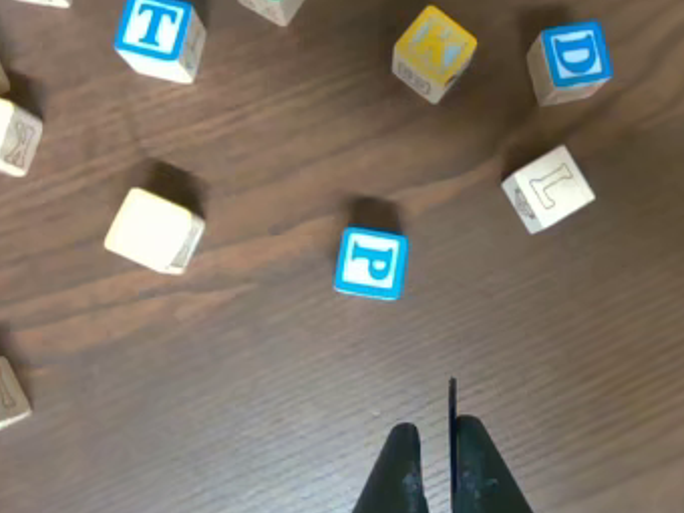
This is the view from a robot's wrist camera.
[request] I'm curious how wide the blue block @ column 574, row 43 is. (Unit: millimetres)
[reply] roughly 31 mm
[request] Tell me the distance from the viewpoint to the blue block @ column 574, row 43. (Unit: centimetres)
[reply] roughly 32.5 cm
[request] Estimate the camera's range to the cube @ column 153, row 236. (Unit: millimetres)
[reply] roughly 296 mm
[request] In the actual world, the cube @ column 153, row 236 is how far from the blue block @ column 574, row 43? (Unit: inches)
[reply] roughly 8.7 in
